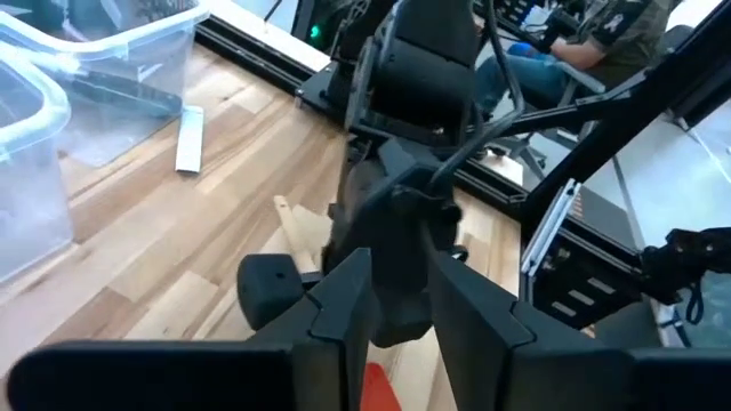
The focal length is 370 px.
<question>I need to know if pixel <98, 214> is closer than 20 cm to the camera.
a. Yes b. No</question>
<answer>b</answer>
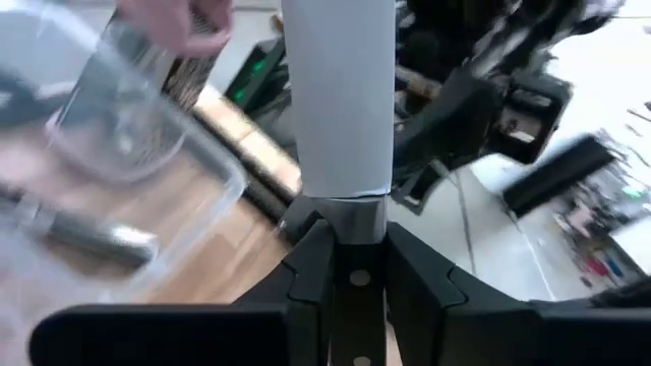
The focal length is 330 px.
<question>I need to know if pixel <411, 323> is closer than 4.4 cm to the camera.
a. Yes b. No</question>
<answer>b</answer>
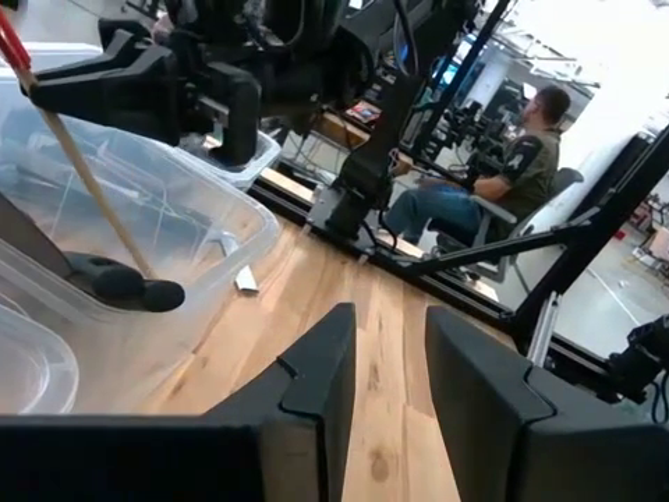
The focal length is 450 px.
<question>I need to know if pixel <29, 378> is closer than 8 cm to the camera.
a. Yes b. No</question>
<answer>b</answer>
